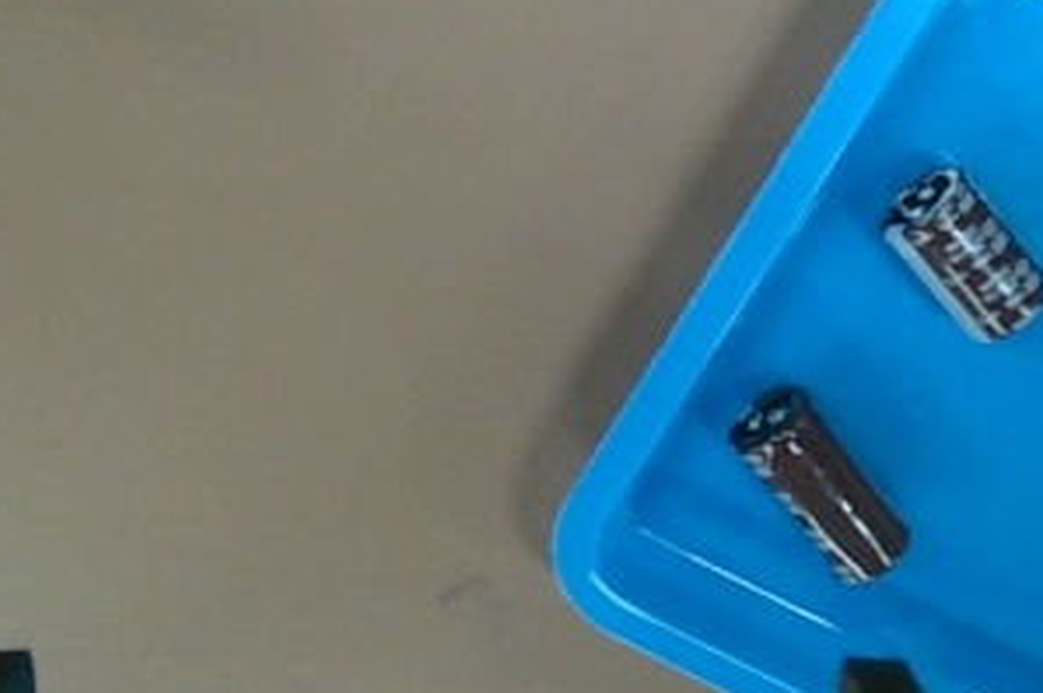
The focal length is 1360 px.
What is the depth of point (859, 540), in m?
0.425
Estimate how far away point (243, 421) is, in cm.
46.2
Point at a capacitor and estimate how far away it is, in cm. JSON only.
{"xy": [785, 446], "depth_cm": 41.7}
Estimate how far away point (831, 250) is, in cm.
42.5
